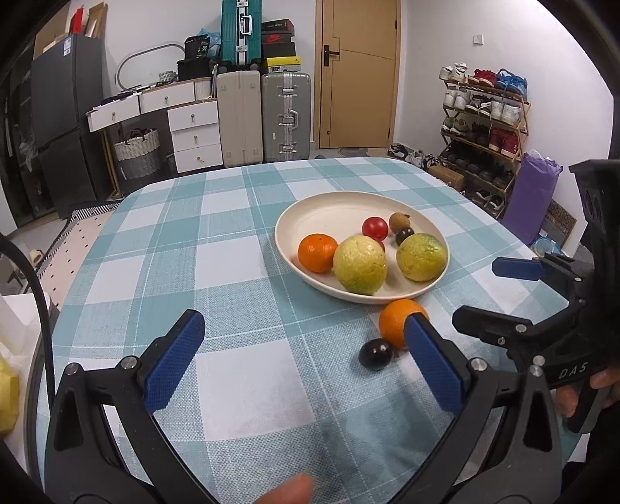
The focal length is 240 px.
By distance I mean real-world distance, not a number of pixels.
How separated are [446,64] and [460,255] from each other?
2955 millimetres

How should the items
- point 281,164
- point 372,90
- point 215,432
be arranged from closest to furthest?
point 215,432 → point 281,164 → point 372,90

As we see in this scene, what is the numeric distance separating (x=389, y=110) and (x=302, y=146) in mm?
1777

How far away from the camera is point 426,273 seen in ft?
0.760

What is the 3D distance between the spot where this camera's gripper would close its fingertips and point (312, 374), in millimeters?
91

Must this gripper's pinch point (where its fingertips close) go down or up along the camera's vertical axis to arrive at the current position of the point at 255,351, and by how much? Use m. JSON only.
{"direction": "down", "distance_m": 0.063}

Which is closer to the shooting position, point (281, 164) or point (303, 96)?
point (281, 164)

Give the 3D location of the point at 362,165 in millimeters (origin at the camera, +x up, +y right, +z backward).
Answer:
(200, 152, -586)

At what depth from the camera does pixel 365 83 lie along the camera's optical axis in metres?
2.680

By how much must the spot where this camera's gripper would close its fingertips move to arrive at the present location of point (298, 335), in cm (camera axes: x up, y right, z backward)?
(-5.2, -0.5, -8.1)

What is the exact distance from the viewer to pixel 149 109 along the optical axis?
151.4 centimetres

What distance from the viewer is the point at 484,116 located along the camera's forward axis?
1257 millimetres

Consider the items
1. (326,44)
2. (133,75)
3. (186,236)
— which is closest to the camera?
(186,236)

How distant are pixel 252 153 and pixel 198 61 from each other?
114.0 centimetres

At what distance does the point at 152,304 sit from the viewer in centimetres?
22.8

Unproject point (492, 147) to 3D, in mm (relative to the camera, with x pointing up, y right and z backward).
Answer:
(736, 1469, -1304)

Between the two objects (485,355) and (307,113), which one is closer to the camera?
(485,355)

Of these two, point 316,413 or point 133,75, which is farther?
point 133,75

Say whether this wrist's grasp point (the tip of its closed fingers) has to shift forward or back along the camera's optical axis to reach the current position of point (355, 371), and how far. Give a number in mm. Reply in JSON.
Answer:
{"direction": "forward", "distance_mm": 51}

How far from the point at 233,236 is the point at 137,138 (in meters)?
1.958

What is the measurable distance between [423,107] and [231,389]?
134.01 inches

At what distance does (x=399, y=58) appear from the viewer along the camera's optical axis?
8.027 ft

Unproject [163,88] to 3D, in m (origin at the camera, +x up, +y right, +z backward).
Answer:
(1.327, -1.202, -1.463)

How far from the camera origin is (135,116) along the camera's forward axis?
1501 mm

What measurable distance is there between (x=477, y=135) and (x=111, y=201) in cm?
333.2

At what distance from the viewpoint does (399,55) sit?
2407mm

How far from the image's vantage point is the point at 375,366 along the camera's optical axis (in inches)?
6.77
